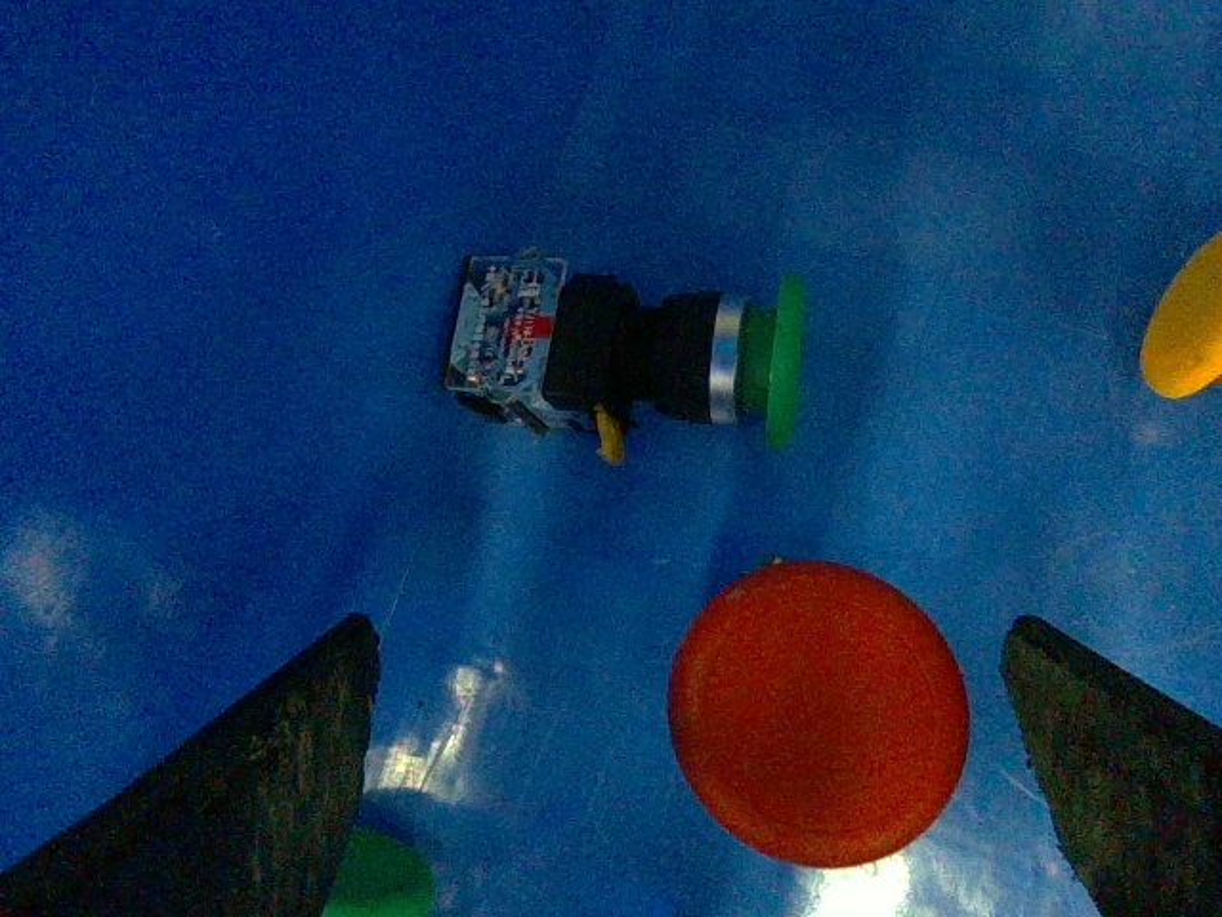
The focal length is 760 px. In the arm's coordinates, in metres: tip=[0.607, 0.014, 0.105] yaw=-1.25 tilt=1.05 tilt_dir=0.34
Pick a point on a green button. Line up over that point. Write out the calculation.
Green button: pixel (631, 356)
Spot straight below the gripper: (688, 606)
Offset right in the picture ~ -0.006 m
Offset up in the picture ~ 0.073 m
Picture right, in the arm's axes = (cos(yaw), sin(yaw)) = (cos(-1.25), sin(-1.25)) = (0.315, -0.949)
Picture up, in the arm's axes = (-sin(yaw), cos(yaw)) = (0.949, 0.315)
Move = offset right * picture right + offset up * picture up = -0.006 * (0.315, -0.949) + 0.073 * (0.949, 0.315) = (0.067, 0.029) m
Target = tip + move = (0.607, 0.014) + (0.067, 0.029) = (0.674, 0.043) m
Distance to move = sqrt(0.067**2 + 0.029**2) = 0.073 m
Lined up before the move (within 0.02 m)? 0.073 >= 0.02, so no
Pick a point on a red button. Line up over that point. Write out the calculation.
Red button: pixel (820, 713)
Spot straight below the gripper: (688, 606)
Offset right in the picture ~ 0.015 m
Offset up in the picture ~ -0.015 m
Picture right, in the arm's axes = (cos(yaw), sin(yaw)) = (cos(-1.25), sin(-1.25)) = (0.315, -0.949)
Picture up, in the arm's axes = (-sin(yaw), cos(yaw)) = (0.949, 0.315)
Move = offset right * picture right + offset up * picture up = 0.015 * (0.315, -0.949) + (-0.015) * (0.949, 0.315) = (-0.010, -0.019) m
Target = tip + move = (0.607, 0.014) + (-0.010, -0.019) = (0.597, -0.005) m
Distance to move = sqrt((-0.010)**2 + (-0.019)**2) = 0.021 m
Lined up before the move (within 0.02 m)? 0.021 >= 0.02, so no
